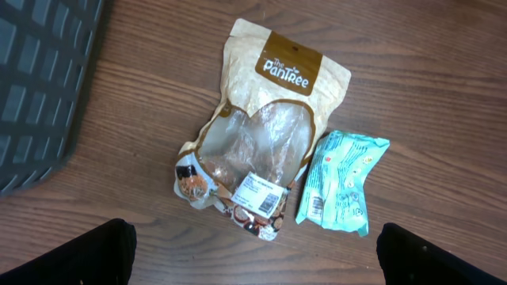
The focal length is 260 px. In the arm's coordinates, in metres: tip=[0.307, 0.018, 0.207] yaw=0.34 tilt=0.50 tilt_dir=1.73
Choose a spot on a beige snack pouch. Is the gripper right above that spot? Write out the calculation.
Beige snack pouch: at (240, 166)
Going straight down, the gripper lands at: (237, 180)
Error right in the picture ≈ 0.003 m
Error up in the picture ≈ 0.016 m
Picture right, in the arm's axes = (cos(yaw), sin(yaw)) = (cos(0.34), sin(0.34)) = (0.943, 0.333)
Picture up, in the arm's axes = (-sin(yaw), cos(yaw)) = (-0.333, 0.943)
Move = error right × picture right + error up × picture up = 0.003 × (0.943, 0.333) + 0.016 × (-0.333, 0.943) = (-0.002, 0.016) m
Goal = tip + move = (0.307, 0.018) + (-0.002, 0.016) = (0.305, 0.034) m
Length of the move = √((-0.002)² + 0.016²) = 0.016 m
Lined up (within 0.02 m)? 0.016 < 0.02, so yes
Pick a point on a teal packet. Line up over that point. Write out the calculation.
Teal packet: at (349, 153)
Going straight down, the gripper lands at: (237, 180)
Error right in the picture ≈ 0.124 m
Error up in the picture ≈ 0.030 m
Picture right, in the arm's axes = (cos(yaw), sin(yaw)) = (cos(0.34), sin(0.34)) = (0.943, 0.333)
Picture up, in the arm's axes = (-sin(yaw), cos(yaw)) = (-0.333, 0.943)
Move = error right × picture right + error up × picture up = 0.124 × (0.943, 0.333) + 0.030 × (-0.333, 0.943) = (0.107, 0.070) m
Goal = tip + move = (0.307, 0.018) + (0.107, 0.070) = (0.414, 0.088) m
Length of the move = √(0.107² + 0.070²) = 0.128 m
Lined up to begin with (within 0.02 m)? 0.128 ≥ 0.02, so no
